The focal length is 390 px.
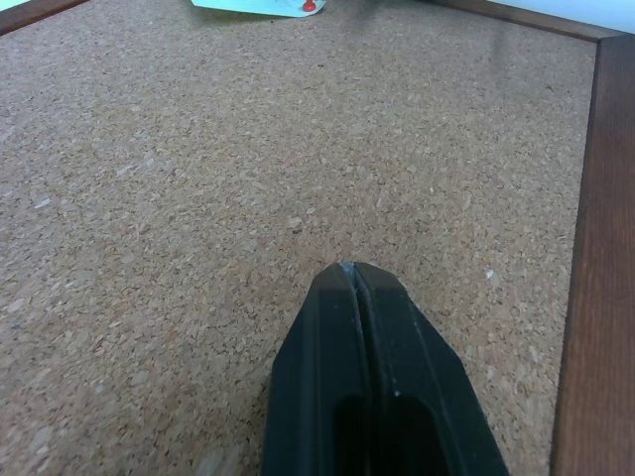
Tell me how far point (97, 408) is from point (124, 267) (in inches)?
1.43

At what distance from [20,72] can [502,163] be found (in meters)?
0.198

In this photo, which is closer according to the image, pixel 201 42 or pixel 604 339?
pixel 604 339

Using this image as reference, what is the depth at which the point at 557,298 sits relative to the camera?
0.104m

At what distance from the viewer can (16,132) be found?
0.137 metres

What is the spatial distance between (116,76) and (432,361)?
0.553 ft

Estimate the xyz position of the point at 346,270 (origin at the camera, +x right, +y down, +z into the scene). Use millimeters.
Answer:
(7, 6, 95)

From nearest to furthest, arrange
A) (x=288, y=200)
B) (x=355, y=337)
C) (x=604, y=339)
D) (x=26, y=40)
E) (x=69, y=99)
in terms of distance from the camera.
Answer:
(x=355, y=337) < (x=604, y=339) < (x=288, y=200) < (x=69, y=99) < (x=26, y=40)

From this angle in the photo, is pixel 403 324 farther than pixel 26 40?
No

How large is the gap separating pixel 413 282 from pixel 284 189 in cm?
5.0

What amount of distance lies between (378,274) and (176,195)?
0.069m

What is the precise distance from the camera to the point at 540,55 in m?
0.195

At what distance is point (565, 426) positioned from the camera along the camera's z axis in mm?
84

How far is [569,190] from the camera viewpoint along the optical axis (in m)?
0.132

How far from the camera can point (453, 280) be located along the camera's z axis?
107 mm

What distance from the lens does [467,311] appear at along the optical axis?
0.101 metres

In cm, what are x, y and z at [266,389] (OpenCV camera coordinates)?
(-1.1, 3.2, 8.6)

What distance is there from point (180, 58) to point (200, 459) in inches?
6.52

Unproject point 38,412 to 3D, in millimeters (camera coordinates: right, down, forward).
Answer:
(-58, 35, 81)

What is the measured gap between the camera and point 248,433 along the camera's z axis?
8.0 centimetres

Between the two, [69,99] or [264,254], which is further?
[69,99]

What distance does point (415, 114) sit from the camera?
6.15 inches

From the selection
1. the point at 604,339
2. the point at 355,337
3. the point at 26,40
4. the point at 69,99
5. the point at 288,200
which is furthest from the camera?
the point at 26,40
